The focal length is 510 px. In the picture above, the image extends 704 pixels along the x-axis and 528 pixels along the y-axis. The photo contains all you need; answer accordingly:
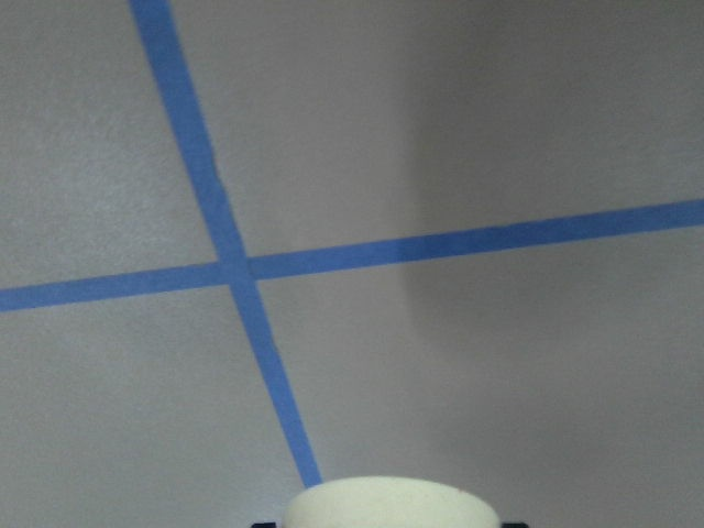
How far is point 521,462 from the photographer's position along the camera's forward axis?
0.820 feet

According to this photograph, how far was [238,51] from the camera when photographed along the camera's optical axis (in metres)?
0.142

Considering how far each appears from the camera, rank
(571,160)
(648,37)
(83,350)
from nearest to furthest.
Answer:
(648,37) → (571,160) → (83,350)

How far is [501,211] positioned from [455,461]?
5.46 inches

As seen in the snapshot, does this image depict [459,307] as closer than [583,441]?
Yes

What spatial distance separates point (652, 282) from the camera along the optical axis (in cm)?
18.7

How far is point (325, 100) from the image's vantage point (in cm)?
15.1

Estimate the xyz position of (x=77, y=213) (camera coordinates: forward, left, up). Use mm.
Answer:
(176, 95, 18)

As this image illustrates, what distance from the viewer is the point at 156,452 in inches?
9.89

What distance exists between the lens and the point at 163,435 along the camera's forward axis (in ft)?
0.799

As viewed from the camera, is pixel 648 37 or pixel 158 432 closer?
pixel 648 37

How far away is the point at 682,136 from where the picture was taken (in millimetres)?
156

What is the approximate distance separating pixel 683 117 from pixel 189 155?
0.152m

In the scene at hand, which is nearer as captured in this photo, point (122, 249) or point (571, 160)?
point (571, 160)

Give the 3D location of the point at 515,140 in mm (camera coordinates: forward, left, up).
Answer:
(158, -50, 39)

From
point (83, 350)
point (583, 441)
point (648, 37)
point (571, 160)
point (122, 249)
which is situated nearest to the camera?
point (648, 37)

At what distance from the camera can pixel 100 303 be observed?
0.651ft

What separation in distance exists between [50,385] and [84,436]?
3.5 centimetres

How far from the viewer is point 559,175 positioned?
164mm

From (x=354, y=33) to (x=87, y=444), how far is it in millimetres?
228

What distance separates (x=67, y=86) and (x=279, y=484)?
0.677 feet

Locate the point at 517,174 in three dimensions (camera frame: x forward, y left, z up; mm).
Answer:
(165, -53, 30)

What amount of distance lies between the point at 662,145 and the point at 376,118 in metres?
0.089
